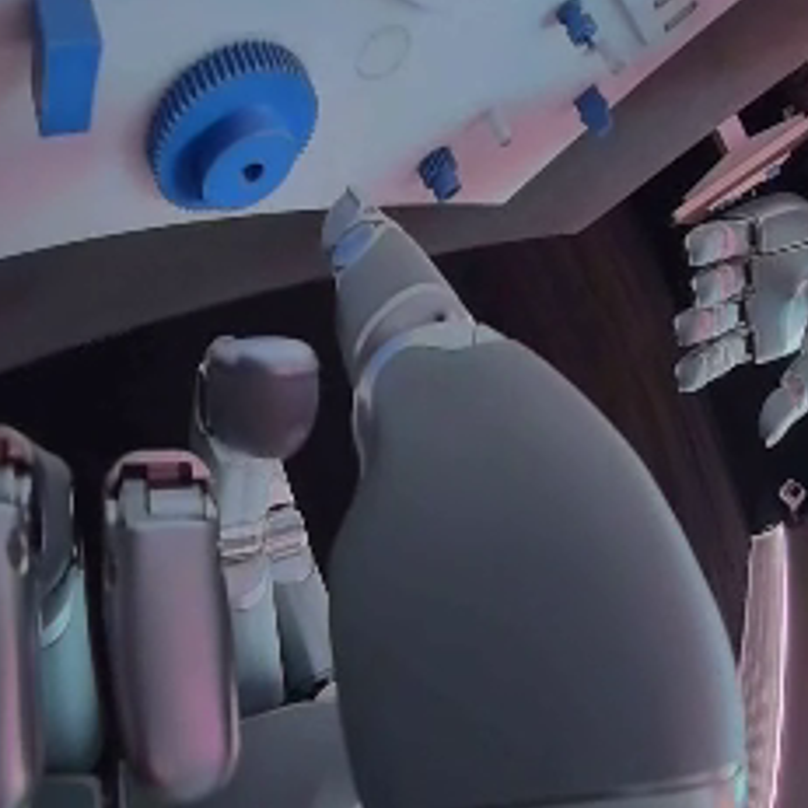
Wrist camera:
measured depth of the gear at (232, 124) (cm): 13.1
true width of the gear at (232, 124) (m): 0.057
